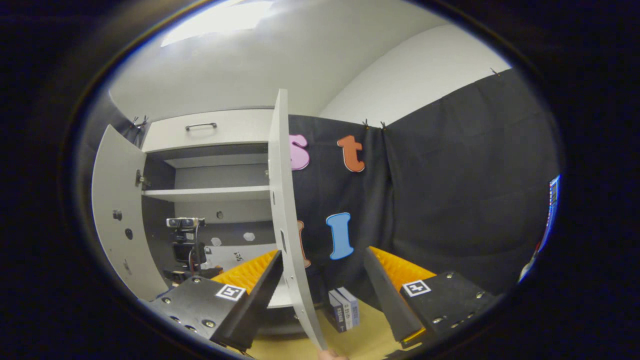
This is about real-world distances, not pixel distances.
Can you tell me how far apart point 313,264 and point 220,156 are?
0.741 m

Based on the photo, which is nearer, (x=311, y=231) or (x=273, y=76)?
(x=311, y=231)

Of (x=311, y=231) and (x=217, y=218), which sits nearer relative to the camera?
(x=217, y=218)

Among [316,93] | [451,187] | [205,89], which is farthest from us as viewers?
[316,93]

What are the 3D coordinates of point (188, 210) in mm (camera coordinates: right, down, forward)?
(-604, 143, 537)

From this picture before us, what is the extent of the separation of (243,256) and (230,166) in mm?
471

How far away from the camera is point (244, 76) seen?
1.233 m

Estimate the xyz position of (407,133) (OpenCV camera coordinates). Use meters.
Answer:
(0.600, -0.390, 0.933)

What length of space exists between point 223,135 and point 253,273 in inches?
18.87

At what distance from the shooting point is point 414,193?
86.0 cm

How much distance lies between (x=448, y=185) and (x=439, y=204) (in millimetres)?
137

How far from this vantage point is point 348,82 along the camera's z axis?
161.0 cm

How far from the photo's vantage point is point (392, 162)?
3.337 feet

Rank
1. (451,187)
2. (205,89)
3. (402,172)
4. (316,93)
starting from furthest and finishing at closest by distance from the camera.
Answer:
(316,93) → (205,89) → (402,172) → (451,187)

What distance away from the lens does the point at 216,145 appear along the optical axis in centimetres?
41.0

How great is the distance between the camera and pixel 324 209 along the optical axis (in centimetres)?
83.9

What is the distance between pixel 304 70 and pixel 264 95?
628 millimetres

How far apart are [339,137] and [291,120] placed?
1.095ft

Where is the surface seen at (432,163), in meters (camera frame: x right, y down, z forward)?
(0.668, -0.134, 0.775)

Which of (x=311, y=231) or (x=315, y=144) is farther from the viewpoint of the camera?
(x=315, y=144)

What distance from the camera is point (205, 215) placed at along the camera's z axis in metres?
0.574

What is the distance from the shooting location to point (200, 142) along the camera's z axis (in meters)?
0.382

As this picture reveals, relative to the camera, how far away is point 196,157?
1.497 ft
